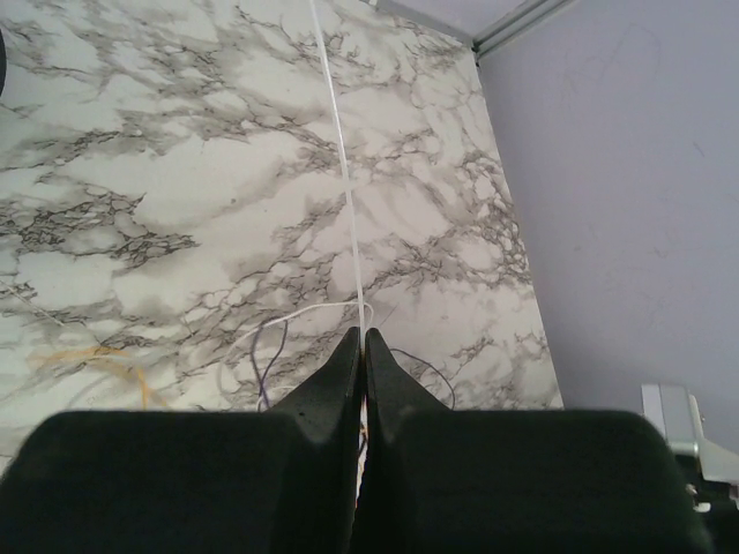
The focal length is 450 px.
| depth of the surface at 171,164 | 384 mm |
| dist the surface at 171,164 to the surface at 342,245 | 188 mm |
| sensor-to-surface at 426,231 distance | 598 mm |
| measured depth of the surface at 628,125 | 701 mm |
